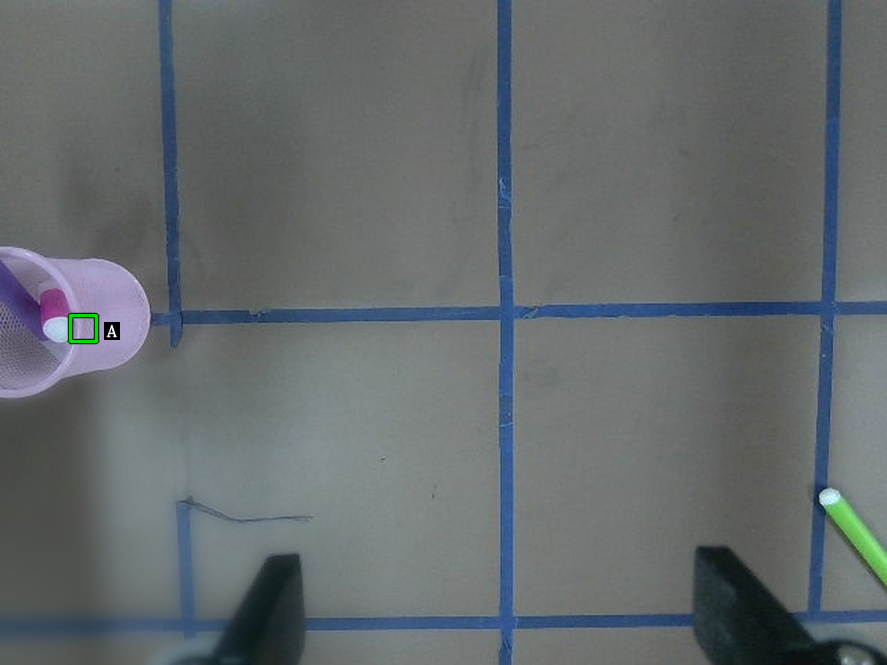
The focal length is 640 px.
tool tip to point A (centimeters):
30.5
